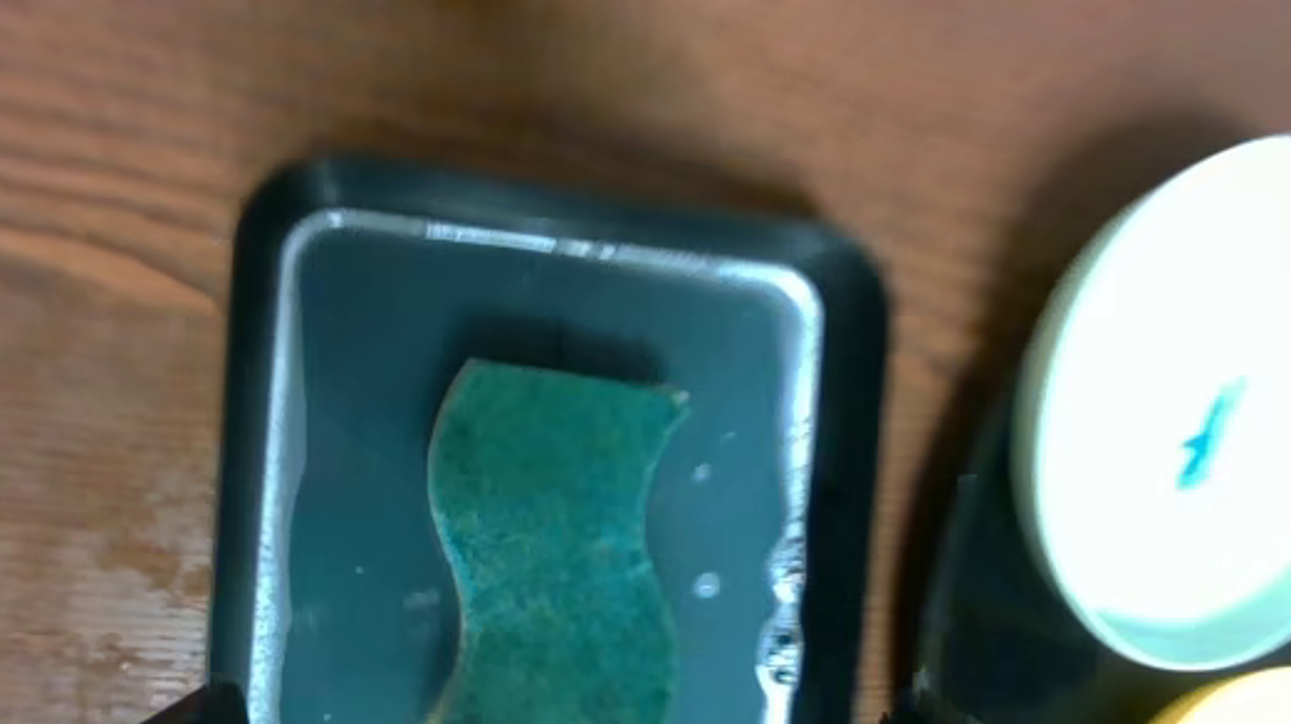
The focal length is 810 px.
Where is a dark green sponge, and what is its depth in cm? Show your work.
Pixel: (547, 443)
Endpoints: (450, 564), (653, 570)
Span in the image = sqrt((653 - 450)^2 + (570 - 564)^2) = 203 px
Real span ≈ 6.1 cm
Distance from the camera = focal length * real span / span in the image = 810 * 6.1 / 203 = 24.3 cm
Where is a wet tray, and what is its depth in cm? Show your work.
Pixel: (416, 270)
Endpoints: (222, 518), (864, 558)
Span in the image = sqrt((864 - 222)^2 + (558 - 518)^2) = 643 px
Real span ≈ 19.5 cm
Distance from the camera = focal length * real span / span in the image = 810 * 19.5 / 643 = 24.6 cm
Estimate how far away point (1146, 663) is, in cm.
27.9
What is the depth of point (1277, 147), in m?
0.259
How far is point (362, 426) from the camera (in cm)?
24.1
